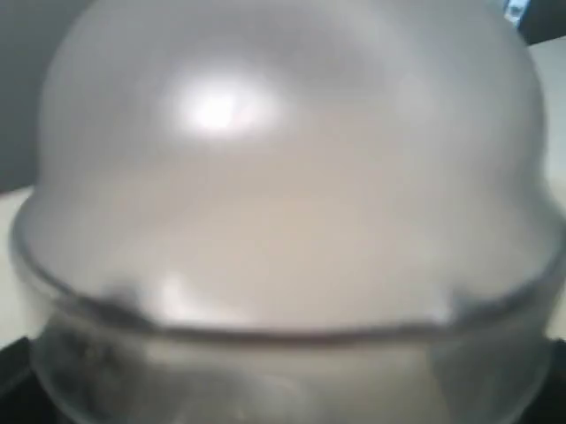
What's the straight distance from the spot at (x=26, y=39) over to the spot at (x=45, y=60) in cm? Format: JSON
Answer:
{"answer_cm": 4.0}
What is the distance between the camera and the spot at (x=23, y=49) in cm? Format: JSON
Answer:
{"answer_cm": 68.0}
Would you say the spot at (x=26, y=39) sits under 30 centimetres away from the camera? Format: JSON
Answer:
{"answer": false}
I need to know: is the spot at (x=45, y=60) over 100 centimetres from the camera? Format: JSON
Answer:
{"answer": false}
